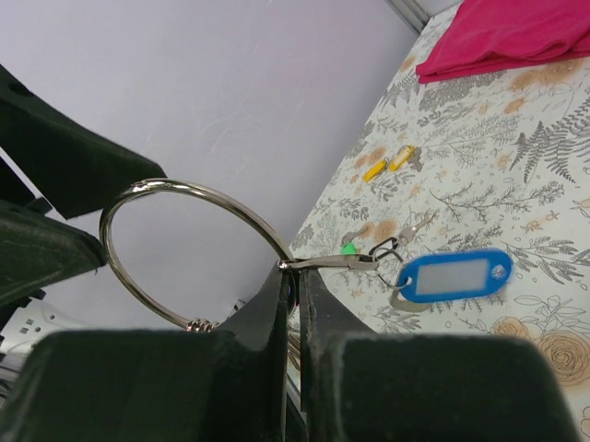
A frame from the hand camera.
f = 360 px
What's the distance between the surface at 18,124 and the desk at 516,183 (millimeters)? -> 389 mm
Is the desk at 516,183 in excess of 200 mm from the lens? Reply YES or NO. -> YES
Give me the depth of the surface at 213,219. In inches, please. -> 28.1 in
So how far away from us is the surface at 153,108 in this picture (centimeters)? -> 64.4 cm
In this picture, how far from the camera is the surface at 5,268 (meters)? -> 0.125 m
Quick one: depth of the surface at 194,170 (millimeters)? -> 687 mm
